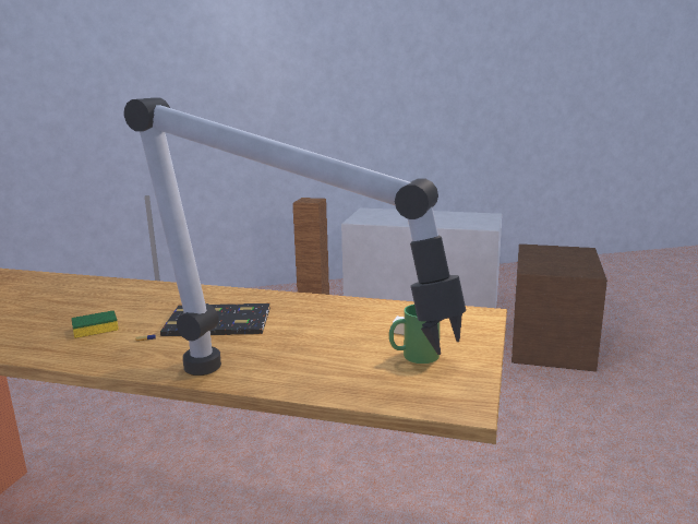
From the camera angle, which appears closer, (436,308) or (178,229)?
(436,308)

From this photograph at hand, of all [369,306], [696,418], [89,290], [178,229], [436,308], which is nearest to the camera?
[436,308]

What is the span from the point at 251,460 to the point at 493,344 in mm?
1303

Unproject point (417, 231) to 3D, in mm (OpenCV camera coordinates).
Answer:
(115, -51, 1018)

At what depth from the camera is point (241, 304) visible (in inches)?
62.65

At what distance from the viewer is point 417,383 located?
119.9 centimetres

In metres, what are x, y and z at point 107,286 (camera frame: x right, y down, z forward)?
(-0.713, 0.072, 1.784)

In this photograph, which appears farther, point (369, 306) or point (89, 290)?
point (89, 290)

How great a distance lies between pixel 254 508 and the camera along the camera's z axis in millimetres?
2049

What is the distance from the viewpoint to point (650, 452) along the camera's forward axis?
2292mm

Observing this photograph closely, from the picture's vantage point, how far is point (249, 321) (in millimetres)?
1480

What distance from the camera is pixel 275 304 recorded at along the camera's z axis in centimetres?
162.2

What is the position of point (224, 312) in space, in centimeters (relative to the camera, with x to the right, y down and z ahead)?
(-31.8, 12.9, 153.7)

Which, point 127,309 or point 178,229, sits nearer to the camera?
point 178,229

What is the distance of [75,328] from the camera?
4.698 feet

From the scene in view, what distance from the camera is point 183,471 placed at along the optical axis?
2248 millimetres

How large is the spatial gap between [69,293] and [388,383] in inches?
41.15

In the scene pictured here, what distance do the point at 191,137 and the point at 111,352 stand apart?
22.02 inches

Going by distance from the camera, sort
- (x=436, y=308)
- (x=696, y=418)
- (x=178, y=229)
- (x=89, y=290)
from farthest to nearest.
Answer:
(x=696, y=418)
(x=89, y=290)
(x=178, y=229)
(x=436, y=308)

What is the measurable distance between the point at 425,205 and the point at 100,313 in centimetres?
92.7

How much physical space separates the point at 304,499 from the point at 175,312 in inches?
36.36

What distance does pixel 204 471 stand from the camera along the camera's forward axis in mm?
2245

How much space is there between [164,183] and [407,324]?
56.5cm
